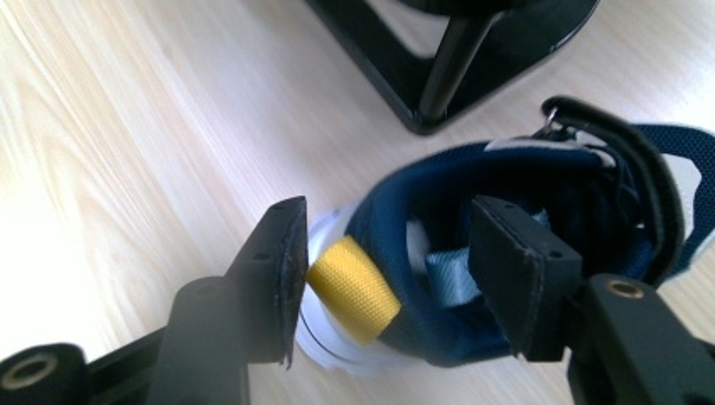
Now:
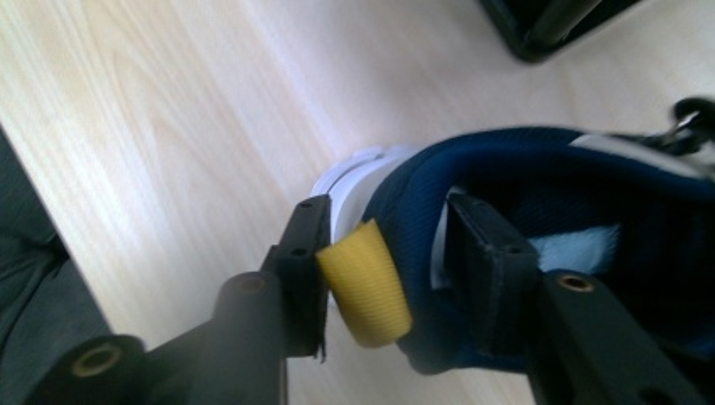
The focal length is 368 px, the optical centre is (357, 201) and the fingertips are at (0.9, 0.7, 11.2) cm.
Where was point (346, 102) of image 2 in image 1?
[266, 172]
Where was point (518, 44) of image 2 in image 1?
[410, 120]
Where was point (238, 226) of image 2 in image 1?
[160, 297]
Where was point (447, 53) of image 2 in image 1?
[353, 129]
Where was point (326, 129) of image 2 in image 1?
[247, 197]
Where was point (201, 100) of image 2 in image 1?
[129, 177]
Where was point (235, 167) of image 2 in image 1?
[158, 238]
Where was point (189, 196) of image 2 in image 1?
[109, 268]
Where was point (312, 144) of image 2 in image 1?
[234, 211]
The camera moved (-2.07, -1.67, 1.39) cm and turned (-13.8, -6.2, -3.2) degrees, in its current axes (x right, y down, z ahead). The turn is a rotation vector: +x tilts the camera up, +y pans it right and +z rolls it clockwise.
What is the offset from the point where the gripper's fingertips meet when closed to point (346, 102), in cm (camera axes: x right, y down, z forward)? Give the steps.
Same point in image 1: (266, 172)
Lens distortion: small
Without the rotation = (266, 172) rotated by (13.8, 6.2, 3.2) degrees = (308, 77)
Shift in x = 308 − 346 = -38 px
Pixels from centre = 308 − 357 = -49 px
Depth = (focal length × move right − pixels from centre × move ahead) / shift = (368 × (-2.07) − (-49) × 1.39) / (-38) = (-761.76 − (-68.11)) / (-38) = -693.65 / (-38) = 18.3 cm
Right of the camera = (x − centre x) × depth / focal length = (346 − 357) × 18.3 / 368 = -0.5 cm
Down from the camera = (y − centre y) × depth / focal length = (102 − 201) × 18.3 / 368 = -4.9 cm
From the fingertips = (right, down, depth) − fingertips = (-0.5, -4.9, 18.3) − (0.9, 0.7, 11.2) = (-1.4, -5.6, 7.1) cm
If I closed now, would that point be between the fingertips? no
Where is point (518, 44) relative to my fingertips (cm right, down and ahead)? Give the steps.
Same point in image 1: (410, 120)
Lens distortion: small
Without the rotation = (410, 120) rotated by (13.8, 6.2, 3.2) degrees = (466, 21)
Shift in x = 466 − 518 = -52 px
Pixels from centre = 466 − 357 = 109 px
Depth = (focal length × move right − pixels from centre × move ahead) / shift = (368 × (-2.07) − 109 × 1.39) / (-52) = (-761.76 − 151.51) / (-52) = -913.27 / (-52) = 17.6 cm
Right of the camera = (x − centre x) × depth / focal length = (518 − 357) × 17.6 / 368 = 7.7 cm
Down from the camera = (y − centre y) × depth / focal length = (44 − 201) × 17.6 / 368 = -7.5 cm
From the fingertips = (right, down, depth) − fingertips = (7.7, -7.5, 17.6) − (0.9, 0.7, 11.2) = (6.8, -8.2, 6.4) cm
If I closed now, would that point be between the fingertips? no
